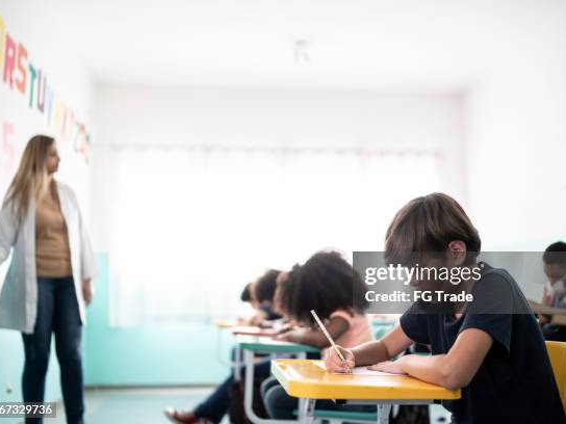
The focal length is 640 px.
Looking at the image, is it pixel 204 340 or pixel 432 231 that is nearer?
pixel 432 231

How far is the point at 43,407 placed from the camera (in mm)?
2820

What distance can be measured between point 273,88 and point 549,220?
104 inches

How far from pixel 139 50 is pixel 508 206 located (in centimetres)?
308

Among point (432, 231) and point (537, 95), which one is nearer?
point (432, 231)

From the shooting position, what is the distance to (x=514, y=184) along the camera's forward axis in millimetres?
4861

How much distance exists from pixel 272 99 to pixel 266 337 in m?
3.40

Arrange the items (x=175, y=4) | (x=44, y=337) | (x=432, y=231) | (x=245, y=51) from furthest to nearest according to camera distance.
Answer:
(x=245, y=51) → (x=175, y=4) → (x=44, y=337) → (x=432, y=231)

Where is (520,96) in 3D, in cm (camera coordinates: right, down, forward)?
(176, -86, 471)

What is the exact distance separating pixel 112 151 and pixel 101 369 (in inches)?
72.5

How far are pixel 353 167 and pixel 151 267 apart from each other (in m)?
1.95

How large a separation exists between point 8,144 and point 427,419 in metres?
2.41

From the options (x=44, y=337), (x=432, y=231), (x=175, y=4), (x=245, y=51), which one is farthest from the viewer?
(x=245, y=51)

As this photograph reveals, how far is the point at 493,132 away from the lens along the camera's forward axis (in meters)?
5.21

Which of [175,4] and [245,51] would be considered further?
[245,51]

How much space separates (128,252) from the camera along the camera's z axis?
539cm

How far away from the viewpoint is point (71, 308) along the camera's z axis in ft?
9.86

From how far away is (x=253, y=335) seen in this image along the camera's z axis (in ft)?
9.31

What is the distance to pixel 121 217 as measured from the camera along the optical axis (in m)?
5.45

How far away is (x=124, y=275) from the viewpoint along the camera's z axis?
535cm

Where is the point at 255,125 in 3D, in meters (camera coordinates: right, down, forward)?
(-0.24, -0.77, 5.71)

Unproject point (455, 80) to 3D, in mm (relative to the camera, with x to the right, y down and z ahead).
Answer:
(1493, -1141, 5530)

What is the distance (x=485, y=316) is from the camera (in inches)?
49.6
